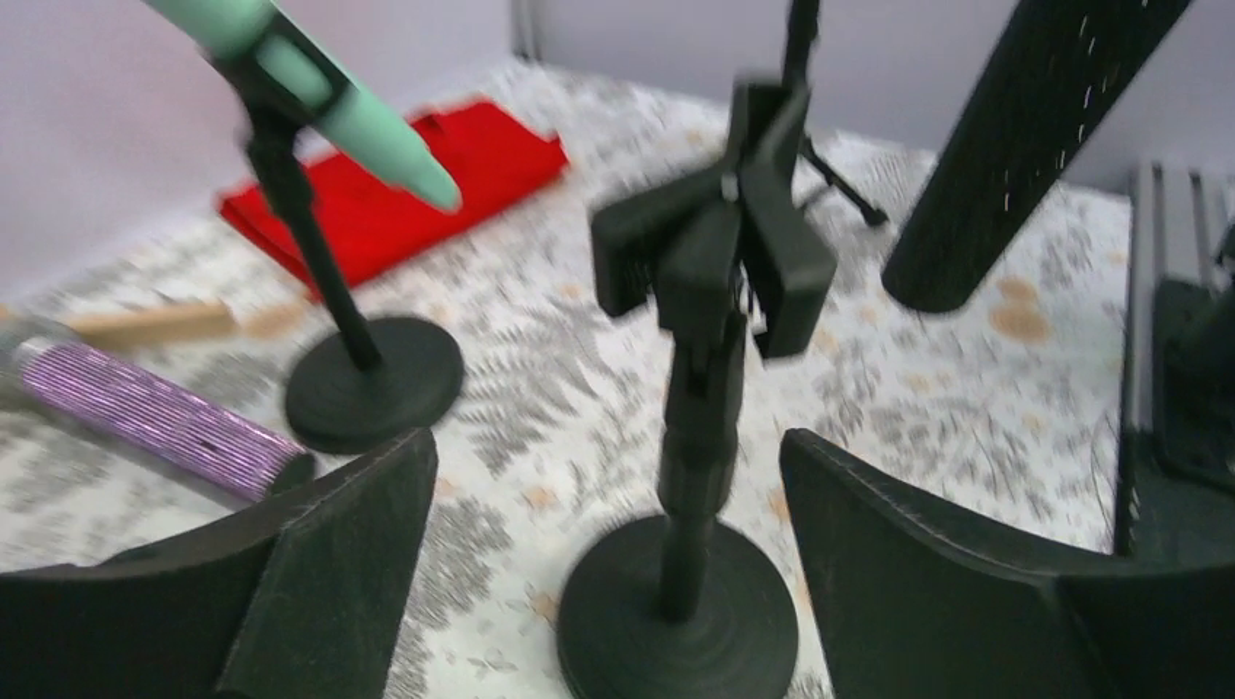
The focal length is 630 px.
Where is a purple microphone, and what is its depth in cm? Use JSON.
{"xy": [134, 407], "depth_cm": 34.3}
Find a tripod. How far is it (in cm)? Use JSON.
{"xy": [675, 612], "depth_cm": 26.5}
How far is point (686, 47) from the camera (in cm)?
76.6
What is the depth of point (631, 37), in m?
0.795
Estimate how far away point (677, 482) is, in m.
0.193
